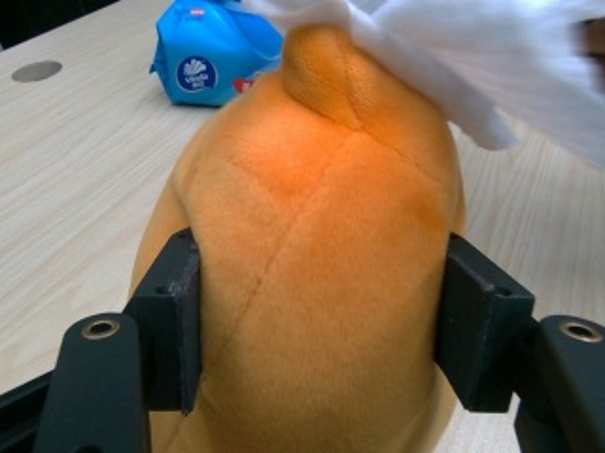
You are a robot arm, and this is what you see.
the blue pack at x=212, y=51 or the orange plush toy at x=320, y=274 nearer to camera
The orange plush toy
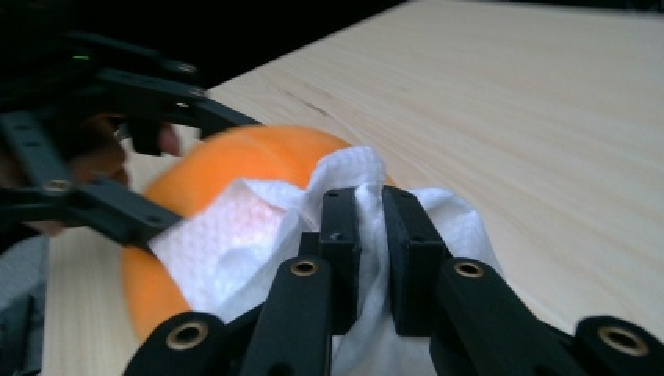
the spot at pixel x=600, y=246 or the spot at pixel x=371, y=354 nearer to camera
The spot at pixel x=371, y=354
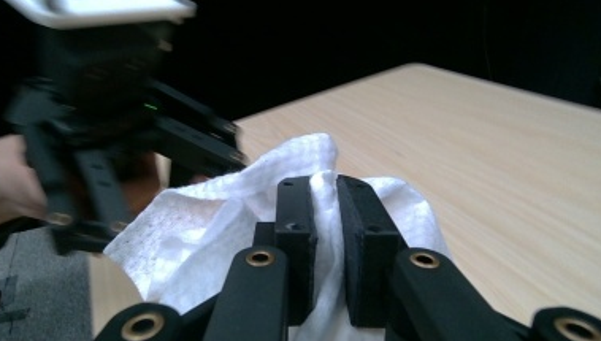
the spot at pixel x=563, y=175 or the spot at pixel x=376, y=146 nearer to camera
The spot at pixel x=563, y=175
